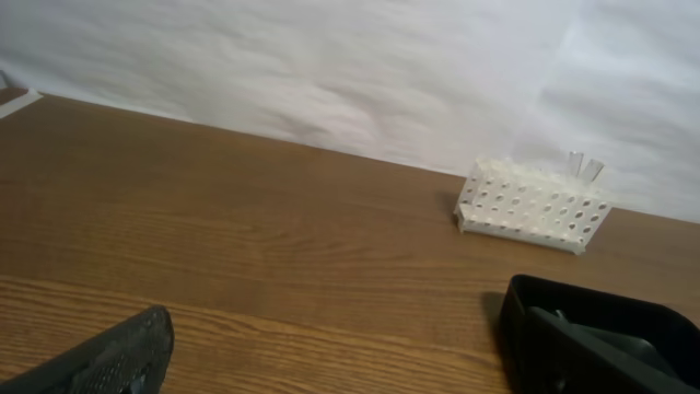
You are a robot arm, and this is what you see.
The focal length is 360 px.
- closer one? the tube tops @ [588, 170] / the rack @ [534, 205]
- the rack
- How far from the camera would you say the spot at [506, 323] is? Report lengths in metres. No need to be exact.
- 0.34 metres
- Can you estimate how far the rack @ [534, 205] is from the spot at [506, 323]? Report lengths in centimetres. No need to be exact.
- 19 centimetres
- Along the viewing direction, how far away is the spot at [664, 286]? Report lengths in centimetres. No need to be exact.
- 46 centimetres
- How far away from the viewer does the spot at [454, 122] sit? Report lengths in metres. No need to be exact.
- 0.60 metres
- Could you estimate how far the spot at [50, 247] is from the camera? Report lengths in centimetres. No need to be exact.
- 32 centimetres
